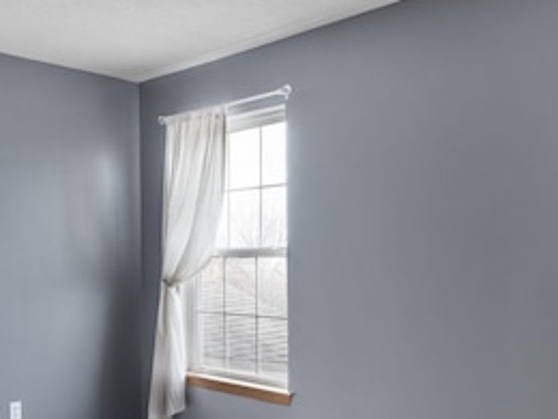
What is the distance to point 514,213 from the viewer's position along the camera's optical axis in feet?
9.64

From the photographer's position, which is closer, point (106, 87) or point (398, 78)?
point (398, 78)

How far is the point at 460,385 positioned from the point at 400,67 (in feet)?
4.73

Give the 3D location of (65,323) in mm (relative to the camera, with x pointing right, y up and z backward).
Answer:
(-1324, -702, -4276)

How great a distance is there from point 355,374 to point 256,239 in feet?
3.32

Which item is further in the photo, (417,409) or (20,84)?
(20,84)

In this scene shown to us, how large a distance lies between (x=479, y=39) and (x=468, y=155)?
0.49m

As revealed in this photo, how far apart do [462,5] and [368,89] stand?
1.88ft

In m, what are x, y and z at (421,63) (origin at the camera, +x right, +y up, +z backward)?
(0.63, 0.66, -3.26)

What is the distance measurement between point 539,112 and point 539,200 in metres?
0.34

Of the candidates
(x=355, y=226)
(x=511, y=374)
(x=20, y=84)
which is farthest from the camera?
(x=20, y=84)

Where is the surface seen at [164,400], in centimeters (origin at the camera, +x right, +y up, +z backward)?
(-71, -117, -429)

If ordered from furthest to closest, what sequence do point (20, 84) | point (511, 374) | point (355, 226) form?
point (20, 84)
point (355, 226)
point (511, 374)

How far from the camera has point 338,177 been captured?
3576mm

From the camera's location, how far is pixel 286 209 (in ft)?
12.7

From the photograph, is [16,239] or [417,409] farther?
[16,239]

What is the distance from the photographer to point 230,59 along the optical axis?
4.16 meters

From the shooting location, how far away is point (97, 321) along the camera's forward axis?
4.45 m

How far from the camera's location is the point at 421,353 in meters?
3.21

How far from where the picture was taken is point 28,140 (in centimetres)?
415

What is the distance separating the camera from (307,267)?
12.2ft

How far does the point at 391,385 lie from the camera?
10.9 ft

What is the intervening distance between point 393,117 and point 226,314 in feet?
5.37
